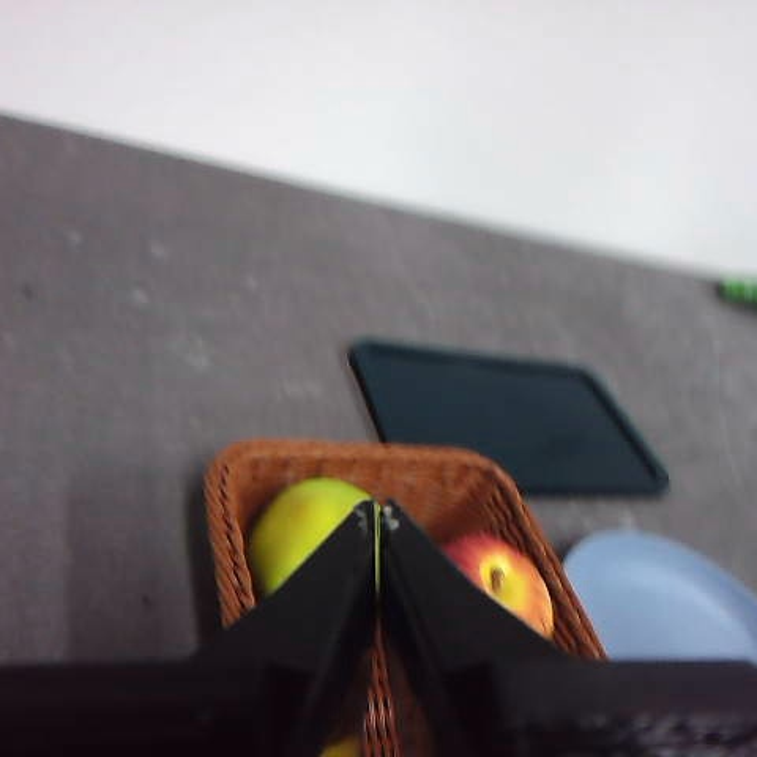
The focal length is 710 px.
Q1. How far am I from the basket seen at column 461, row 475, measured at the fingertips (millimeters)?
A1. About 326 mm.

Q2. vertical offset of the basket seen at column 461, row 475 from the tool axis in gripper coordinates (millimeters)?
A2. Down 144 mm.

